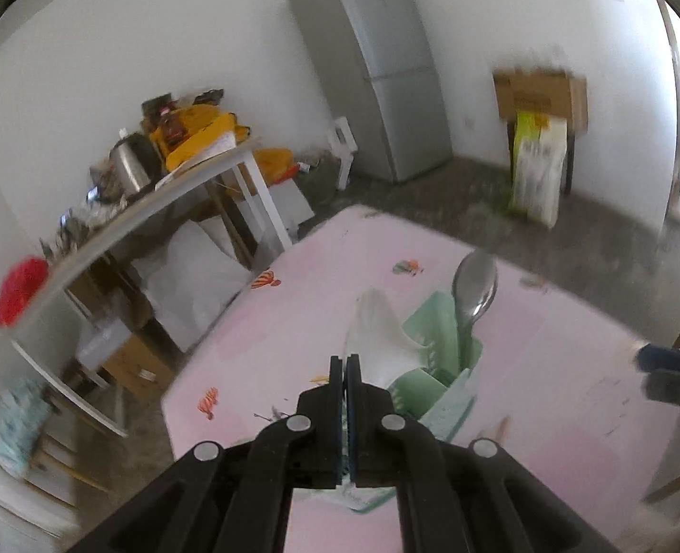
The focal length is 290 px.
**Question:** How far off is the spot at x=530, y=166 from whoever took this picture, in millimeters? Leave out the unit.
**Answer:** 1123

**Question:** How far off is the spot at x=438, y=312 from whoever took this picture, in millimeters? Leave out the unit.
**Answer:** 245

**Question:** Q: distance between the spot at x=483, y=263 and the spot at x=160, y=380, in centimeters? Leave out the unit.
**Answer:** 132.9

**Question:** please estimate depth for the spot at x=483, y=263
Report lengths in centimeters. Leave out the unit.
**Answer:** 22.6

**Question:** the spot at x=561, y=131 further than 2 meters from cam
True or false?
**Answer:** false

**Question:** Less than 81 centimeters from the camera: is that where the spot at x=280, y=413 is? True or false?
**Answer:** true

